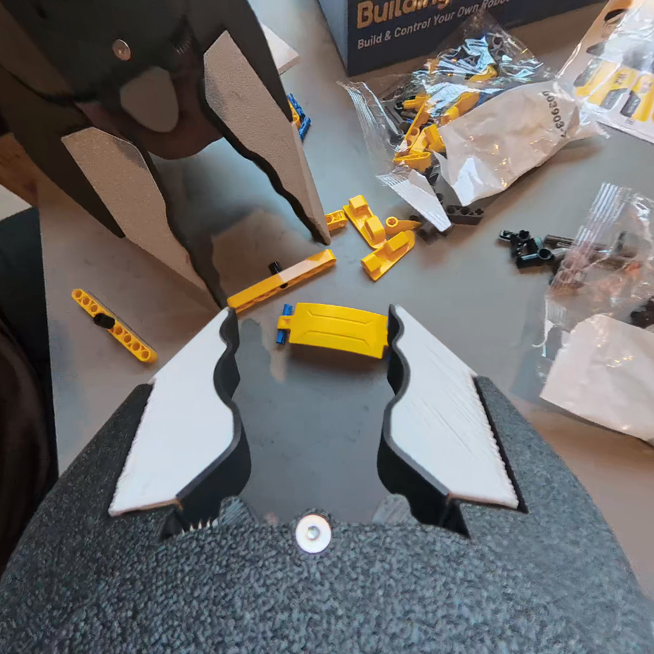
Operator: Check which of the point at column 55, row 262 and the point at column 459, row 439 is farther from the camera.
Robot: the point at column 55, row 262
Operator: Which is at a greater distance from the camera, the point at column 143, row 82 or the point at column 507, row 495?
Robot: the point at column 143, row 82
Operator: Checking: how far is the point at column 317, row 498 from my camera right now?
Robot: ~154 millimeters
Operator: The point at column 55, row 262 is how far from the point at column 143, row 82?
Robot: ~145 millimeters
Operator: Of the point at column 57, row 93 and the point at column 135, row 518, which sits deeper in the scene?
Robot: the point at column 57, row 93
